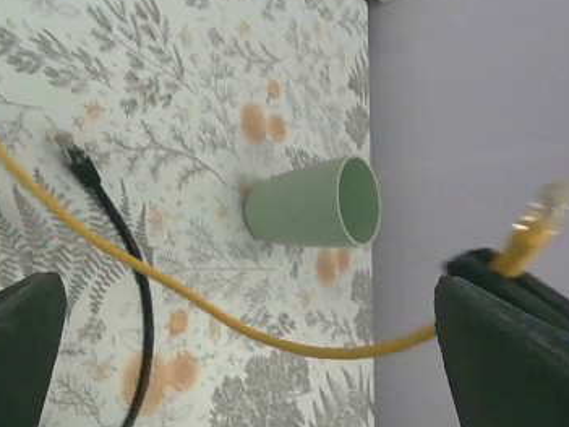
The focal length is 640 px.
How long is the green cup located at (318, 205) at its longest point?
120 mm

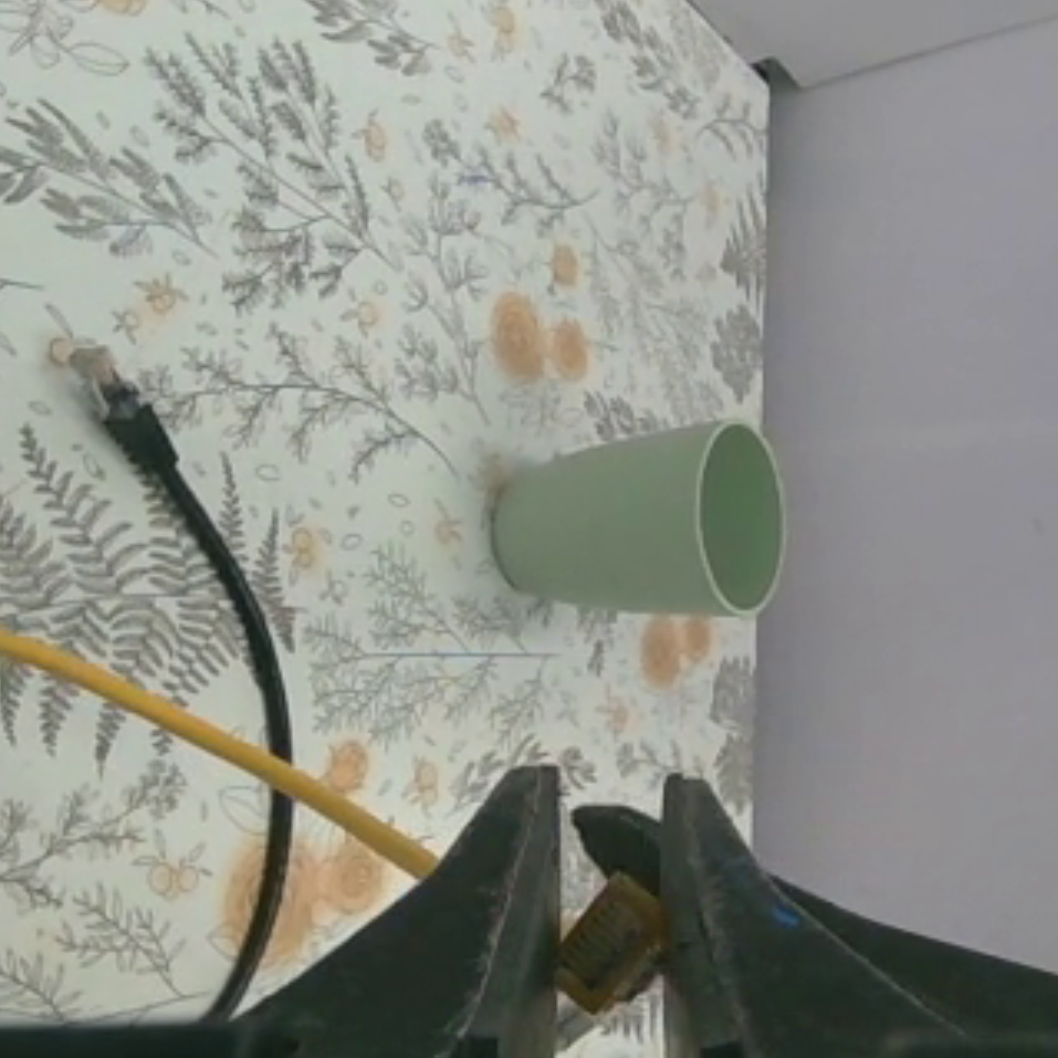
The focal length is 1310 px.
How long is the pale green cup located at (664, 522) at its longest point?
119 mm

